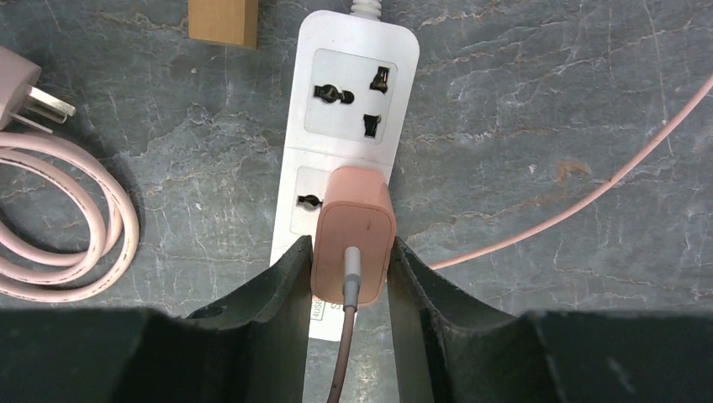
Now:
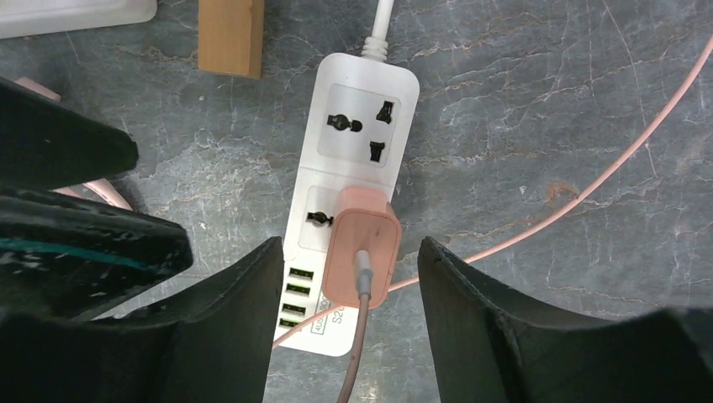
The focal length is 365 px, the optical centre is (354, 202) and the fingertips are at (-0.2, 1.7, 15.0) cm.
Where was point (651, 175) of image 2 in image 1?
[667, 153]
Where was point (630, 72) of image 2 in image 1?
[651, 43]
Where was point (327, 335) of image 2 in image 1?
[325, 321]
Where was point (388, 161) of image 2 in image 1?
[385, 137]
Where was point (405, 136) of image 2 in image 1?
[404, 107]
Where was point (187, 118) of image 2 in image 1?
[178, 92]
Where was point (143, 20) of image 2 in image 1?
out of view
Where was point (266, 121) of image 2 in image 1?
[263, 95]
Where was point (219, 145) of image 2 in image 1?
[214, 121]
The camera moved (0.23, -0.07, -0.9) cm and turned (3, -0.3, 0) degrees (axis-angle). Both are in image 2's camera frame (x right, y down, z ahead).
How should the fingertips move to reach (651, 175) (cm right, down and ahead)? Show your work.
Match in image 1: (667, 153)
Lens distortion: small
Without the rotation = (667, 153) rotated by (-3, 0.3, 0) degrees = (669, 172)
Parallax in x = 669 - 651 = 18 px
Pixels from centre = 669 - 354 = 315 px
Depth = (focal length * move right - pixels from centre * move ahead) / parallax = (365 * 0.23 - 315 * (-0.9)) / 18 = (83.95 - (-283.5)) / 18 = 367.45 / 18 = 20.4 cm
Right of the camera ≈ 16.8 cm
Down from the camera ≈ -1.6 cm
From the fingertips = (right, down, depth) - fingertips = (16.8, -1.6, 20.4) - (-0.2, 1.7, 15.0) = (17.0, -3.3, 5.4) cm
Between the fingers? no
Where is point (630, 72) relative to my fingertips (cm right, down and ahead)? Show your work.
Match in image 1: (651, 43)
Lens distortion: small
Without the rotation = (651, 43) rotated by (-3, 0.3, 0) degrees = (648, 65)
Parallax in x = 648 - 630 = 18 px
Pixels from centre = 648 - 354 = 294 px
Depth = (focal length * move right - pixels from centre * move ahead) / parallax = (365 * 0.23 - 294 * (-0.9)) / 18 = (83.95 - (-264.6)) / 18 = 348.55 / 18 = 19.4 cm
Right of the camera ≈ 14.8 cm
Down from the camera ≈ -7.0 cm
From the fingertips = (right, down, depth) - fingertips = (14.8, -7.0, 19.4) - (-0.2, 1.7, 15.0) = (15.0, -8.7, 4.4) cm
Between the fingers? no
